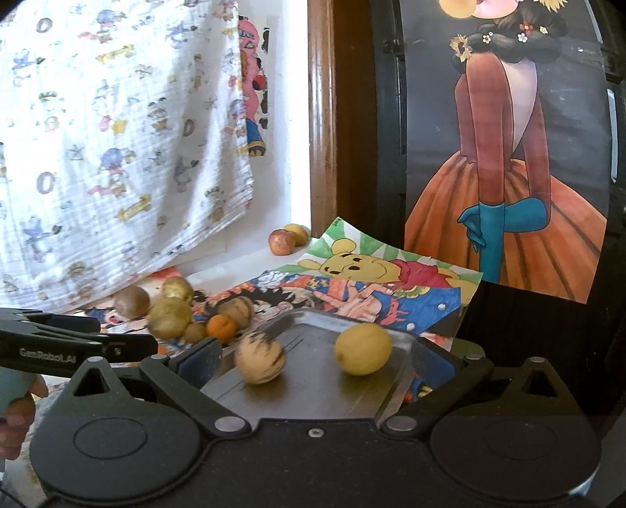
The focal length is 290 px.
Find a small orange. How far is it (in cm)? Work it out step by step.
Pixel: (220, 327)
Edges: (208, 320), (234, 335)
Apparent size = sqrt((234 - 208)**2 + (335 - 320)**2) = 30 px
Real size ~ 3.7 cm
Depth = focal length * real size / apparent size = 290 * 3.7 / 30 = 35.8 cm
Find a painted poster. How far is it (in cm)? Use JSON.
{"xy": [509, 165], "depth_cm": 59.0}
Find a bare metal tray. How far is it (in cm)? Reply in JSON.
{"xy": [312, 389], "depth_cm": 28.1}
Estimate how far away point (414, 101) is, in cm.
68.3
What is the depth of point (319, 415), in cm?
24.6
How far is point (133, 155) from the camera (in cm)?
39.2
